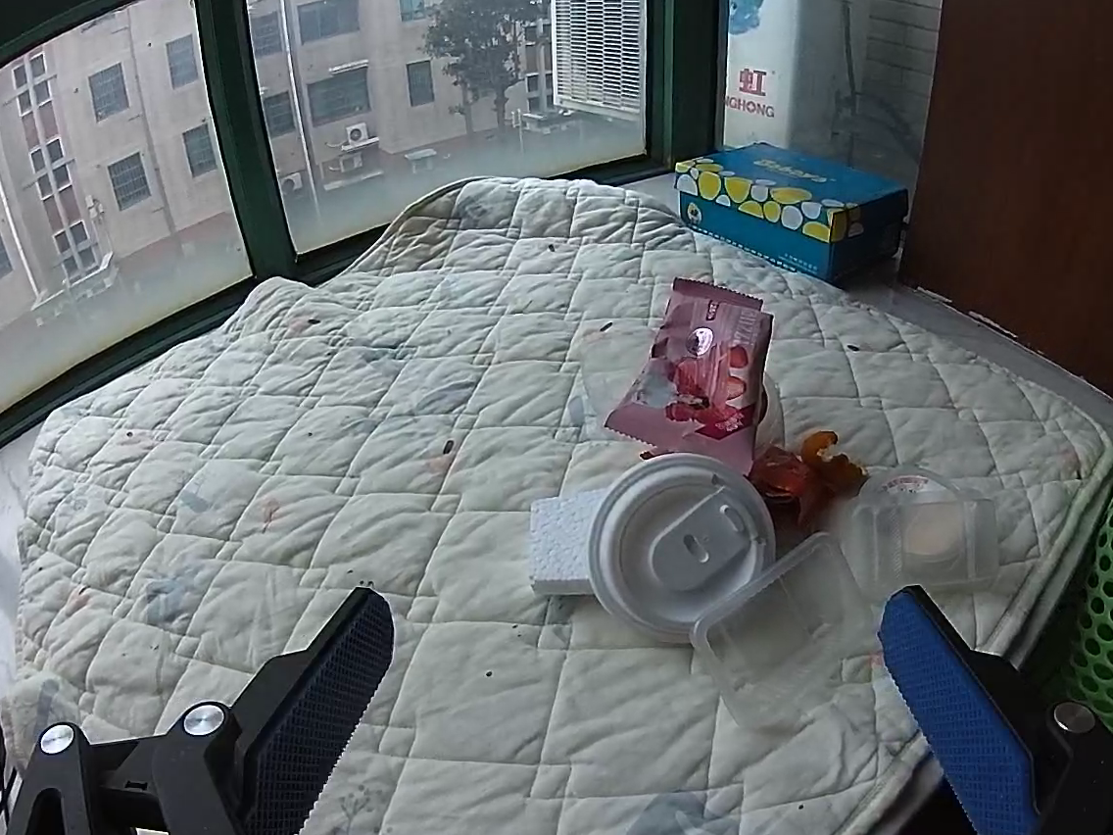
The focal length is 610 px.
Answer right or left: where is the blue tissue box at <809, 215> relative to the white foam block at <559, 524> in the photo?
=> right
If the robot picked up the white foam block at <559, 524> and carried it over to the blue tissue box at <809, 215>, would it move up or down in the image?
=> up
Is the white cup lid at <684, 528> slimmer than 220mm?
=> yes
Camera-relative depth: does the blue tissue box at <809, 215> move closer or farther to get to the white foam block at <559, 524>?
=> closer
